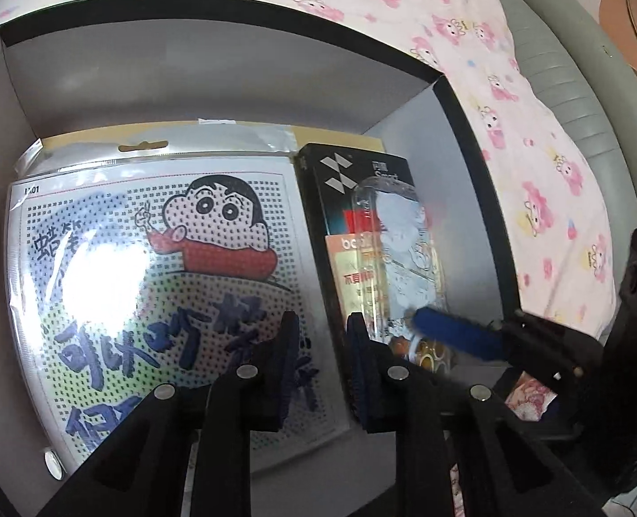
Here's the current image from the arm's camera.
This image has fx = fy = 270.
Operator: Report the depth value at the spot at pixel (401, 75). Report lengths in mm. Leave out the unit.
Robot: 155
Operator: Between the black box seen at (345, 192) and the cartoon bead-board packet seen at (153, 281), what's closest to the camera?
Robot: cartoon bead-board packet
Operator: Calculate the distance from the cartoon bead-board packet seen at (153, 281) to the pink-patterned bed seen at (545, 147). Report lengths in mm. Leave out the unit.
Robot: 544
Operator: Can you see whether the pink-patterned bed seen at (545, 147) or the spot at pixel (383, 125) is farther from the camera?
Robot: pink-patterned bed seen at (545, 147)
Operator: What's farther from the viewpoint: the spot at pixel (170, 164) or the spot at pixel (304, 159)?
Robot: spot at pixel (304, 159)
